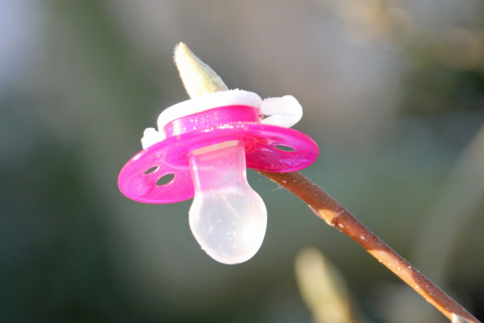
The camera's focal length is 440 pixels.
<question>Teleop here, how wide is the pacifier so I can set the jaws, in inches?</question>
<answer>1.5</answer>
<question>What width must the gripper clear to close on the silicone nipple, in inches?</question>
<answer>0.6</answer>
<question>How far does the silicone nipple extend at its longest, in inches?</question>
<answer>1.0</answer>
